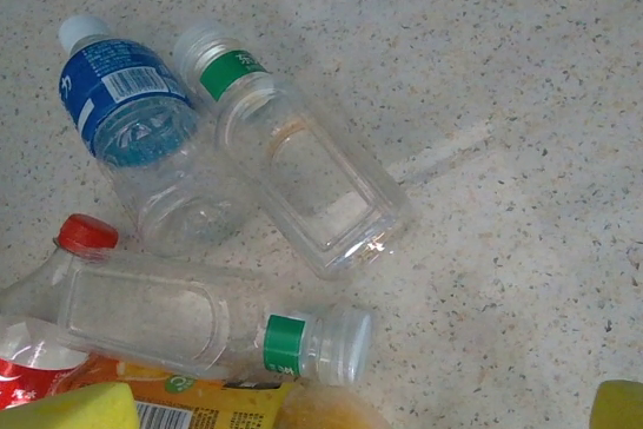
> Suppose a half-photo thumbnail must exclude the blue-labelled bottle at 126,104. Which half, right or left, should it show?
Right.
> If this photo were rotated a quarter turn anticlockwise, which part would the barcode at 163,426 end up in, top or bottom?
Bottom.
> Scrolling through this picture from its upper end, which of the barcode or the blue-labelled bottle at 126,104 do you come across first?
The blue-labelled bottle.
> If a crop mistakenly cut the blue-labelled bottle at 126,104 out of the photo, which half was removed, left or right?
Left.
> Starting at the middle of the photo, does the path to the barcode head towards or away from the left border?
Towards.
